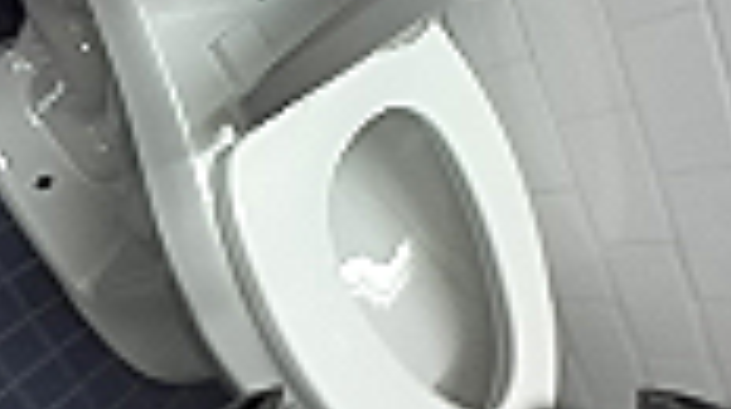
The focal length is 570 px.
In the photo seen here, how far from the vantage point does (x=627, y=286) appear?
2.168 feet

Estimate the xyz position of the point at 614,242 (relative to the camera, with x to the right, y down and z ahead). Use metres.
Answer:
(0.280, 0.042, 0.645)

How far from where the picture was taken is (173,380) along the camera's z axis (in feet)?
2.518

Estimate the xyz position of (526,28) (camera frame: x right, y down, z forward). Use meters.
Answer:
(0.169, -0.187, 0.597)

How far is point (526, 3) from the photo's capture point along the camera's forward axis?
58.6 cm

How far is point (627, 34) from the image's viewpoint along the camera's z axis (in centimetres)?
54.6

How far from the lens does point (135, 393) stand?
0.731 meters

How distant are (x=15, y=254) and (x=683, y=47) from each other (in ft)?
2.497

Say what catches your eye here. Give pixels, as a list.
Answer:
- seat (286,261)

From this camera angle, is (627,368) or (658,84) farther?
(627,368)

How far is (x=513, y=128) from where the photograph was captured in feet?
2.138

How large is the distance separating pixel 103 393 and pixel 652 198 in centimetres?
67.9

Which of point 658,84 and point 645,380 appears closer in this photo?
point 658,84

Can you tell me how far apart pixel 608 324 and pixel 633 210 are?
15.9 cm

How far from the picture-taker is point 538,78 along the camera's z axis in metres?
0.611

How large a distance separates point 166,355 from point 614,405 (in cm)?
57.5

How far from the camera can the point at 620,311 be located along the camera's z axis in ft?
2.227
